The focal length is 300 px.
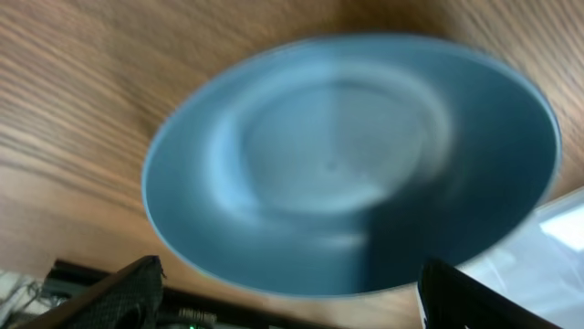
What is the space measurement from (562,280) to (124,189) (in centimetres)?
40.5

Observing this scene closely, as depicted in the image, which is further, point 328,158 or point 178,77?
point 328,158

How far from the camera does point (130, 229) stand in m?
0.244

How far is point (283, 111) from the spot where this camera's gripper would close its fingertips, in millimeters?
92

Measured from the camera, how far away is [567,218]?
223 mm

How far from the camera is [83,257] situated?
27.5cm

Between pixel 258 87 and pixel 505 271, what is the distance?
287 millimetres

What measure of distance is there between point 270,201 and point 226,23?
12.2cm

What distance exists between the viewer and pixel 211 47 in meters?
0.139

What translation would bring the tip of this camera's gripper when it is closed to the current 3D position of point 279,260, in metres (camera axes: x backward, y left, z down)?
(-0.131, 0.010, 0.039)

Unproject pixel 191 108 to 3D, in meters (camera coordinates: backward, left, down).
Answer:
(-0.107, 0.037, -0.021)

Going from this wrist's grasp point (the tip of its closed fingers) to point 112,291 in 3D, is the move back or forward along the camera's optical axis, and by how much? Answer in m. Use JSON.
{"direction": "back", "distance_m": 0.025}

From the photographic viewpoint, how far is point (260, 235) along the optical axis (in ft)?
0.738

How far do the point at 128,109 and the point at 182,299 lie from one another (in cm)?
23.8

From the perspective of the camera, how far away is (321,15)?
130 mm

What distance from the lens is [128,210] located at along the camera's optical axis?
0.744 feet

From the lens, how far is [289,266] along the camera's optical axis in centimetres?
22.7

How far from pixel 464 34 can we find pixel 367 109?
56 mm

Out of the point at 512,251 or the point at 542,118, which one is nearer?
the point at 542,118

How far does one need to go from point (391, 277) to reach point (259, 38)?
0.596ft

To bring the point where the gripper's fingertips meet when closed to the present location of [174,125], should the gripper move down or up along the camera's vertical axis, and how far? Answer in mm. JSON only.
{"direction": "up", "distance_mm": 49}

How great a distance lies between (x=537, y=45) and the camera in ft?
0.465

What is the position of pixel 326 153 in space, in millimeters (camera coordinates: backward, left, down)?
(-185, -20, -7)

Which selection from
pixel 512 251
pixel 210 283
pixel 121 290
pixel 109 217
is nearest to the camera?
pixel 121 290

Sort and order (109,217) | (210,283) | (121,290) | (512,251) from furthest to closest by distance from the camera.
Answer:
(210,283) > (512,251) > (109,217) > (121,290)

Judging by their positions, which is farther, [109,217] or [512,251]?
[512,251]

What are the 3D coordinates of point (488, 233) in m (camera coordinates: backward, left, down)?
(-0.168, -0.112, 0.039)
